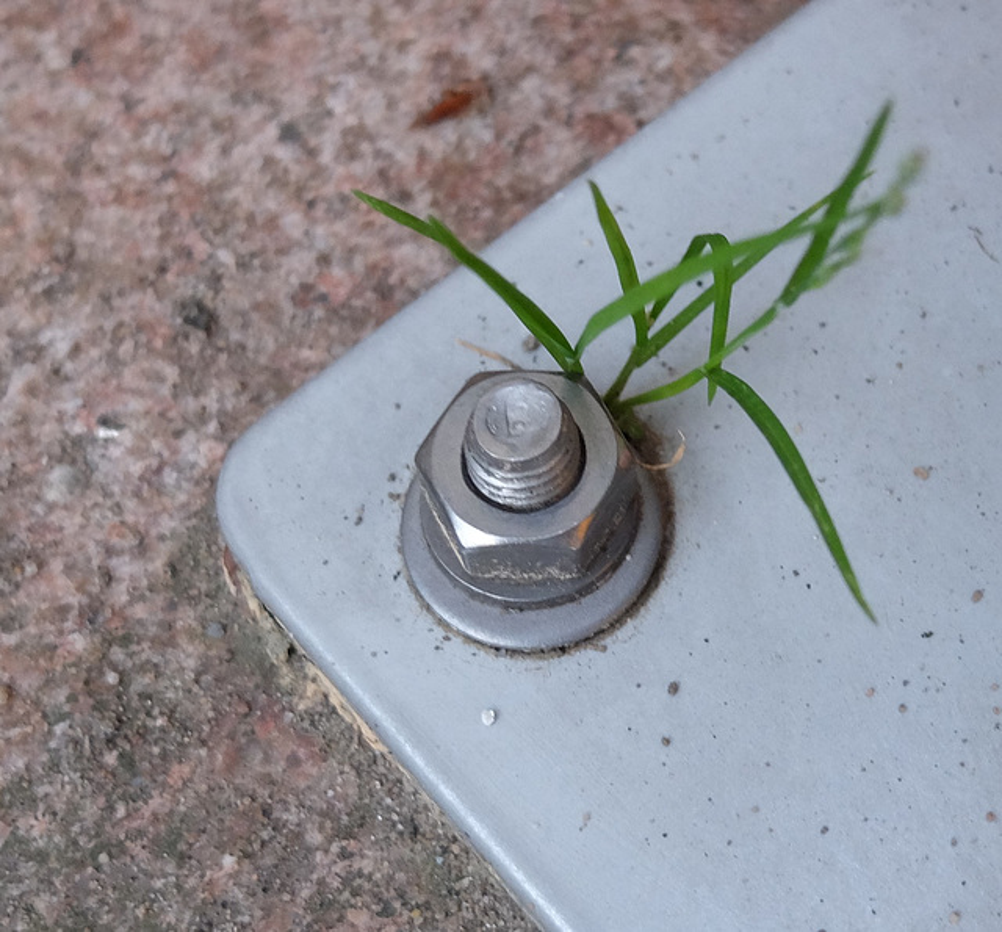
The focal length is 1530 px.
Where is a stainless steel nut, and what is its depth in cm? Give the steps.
Location: (529, 534)
Edge pixels: (421, 511), (639, 503)
Size in pixels = √((639 − 421)² + (511 − 503)²) = 218 px
Actual size ≈ 2.0 cm
Distance from the camera = focal length × actual size / size in pixels = 1530 × 2.0 / 218 = 14.0 cm
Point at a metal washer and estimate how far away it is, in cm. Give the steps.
Location: (542, 617)
Edge pixels: (417, 589), (652, 574)
Size in pixels = √((652 − 417)² + (589 − 574)²) = 235 px
Actual size ≈ 2.2 cm
Distance from the camera = focal length × actual size / size in pixels = 1530 × 2.2 / 235 = 14.3 cm
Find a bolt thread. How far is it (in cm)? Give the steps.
Location: (522, 447)
Edge pixels: (511, 379), (533, 509)
Size in pixels = √((533 − 511)² + (509 − 379)²) = 132 px
Actual size ≈ 1.1 cm
Distance from the camera = focal length × actual size / size in pixels = 1530 × 1.1 / 132 = 12.8 cm
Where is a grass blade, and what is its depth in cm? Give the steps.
Location: (691, 273)
Edge pixels: (575, 348), (825, 201)
Size in pixels = √((825 − 575)² + (348 − 201)²) = 290 px
Actual size ≈ 2.3 cm
Distance from the camera = focal length × actual size / size in pixels = 1530 × 2.3 / 290 = 12.1 cm
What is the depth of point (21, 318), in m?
0.188
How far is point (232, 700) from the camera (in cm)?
16.8
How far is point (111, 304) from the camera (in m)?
0.188
